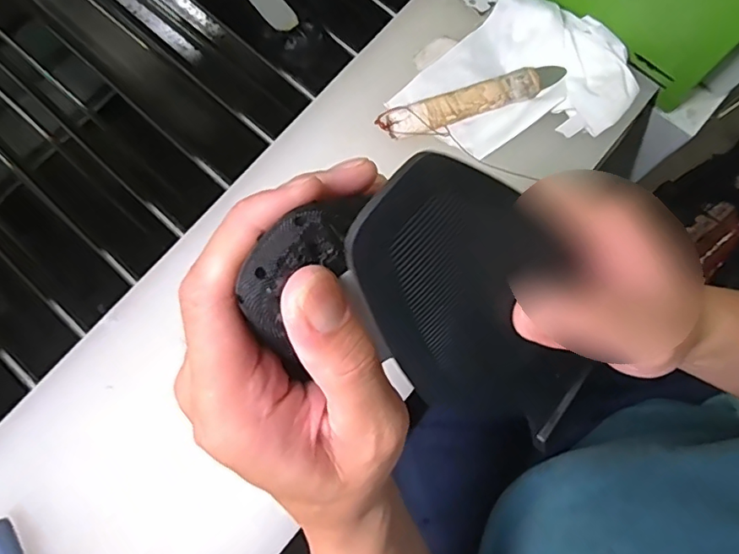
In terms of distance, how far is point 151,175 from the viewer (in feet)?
2.493

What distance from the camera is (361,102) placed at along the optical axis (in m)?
0.476

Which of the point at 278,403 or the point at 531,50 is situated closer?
the point at 278,403

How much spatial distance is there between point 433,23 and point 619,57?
17.5cm

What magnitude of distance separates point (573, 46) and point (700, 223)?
36.0 cm

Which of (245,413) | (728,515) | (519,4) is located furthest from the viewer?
(519,4)

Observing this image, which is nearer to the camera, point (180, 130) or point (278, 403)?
point (278, 403)

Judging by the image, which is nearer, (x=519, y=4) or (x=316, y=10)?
(x=519, y=4)

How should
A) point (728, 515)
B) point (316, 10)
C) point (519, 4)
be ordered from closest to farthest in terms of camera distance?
point (728, 515) < point (519, 4) < point (316, 10)

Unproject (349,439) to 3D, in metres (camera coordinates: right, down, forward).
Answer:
(-0.006, 0.055, 0.193)

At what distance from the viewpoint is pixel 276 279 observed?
0.168 m

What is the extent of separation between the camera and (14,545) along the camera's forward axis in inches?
18.01

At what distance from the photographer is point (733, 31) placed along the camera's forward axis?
1.125ft

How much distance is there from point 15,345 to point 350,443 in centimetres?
48.7

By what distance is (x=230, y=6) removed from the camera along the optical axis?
0.530 m

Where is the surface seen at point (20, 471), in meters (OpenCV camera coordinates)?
(-0.273, 0.149, 0.471)

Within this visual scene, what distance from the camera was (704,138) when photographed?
1.158 meters

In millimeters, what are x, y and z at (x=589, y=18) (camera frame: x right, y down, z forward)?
(198, -233, 429)

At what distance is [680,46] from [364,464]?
1.332ft

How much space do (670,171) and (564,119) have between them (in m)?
0.923

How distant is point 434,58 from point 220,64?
0.437 m

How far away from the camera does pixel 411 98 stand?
468 mm

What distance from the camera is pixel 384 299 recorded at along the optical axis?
152 millimetres
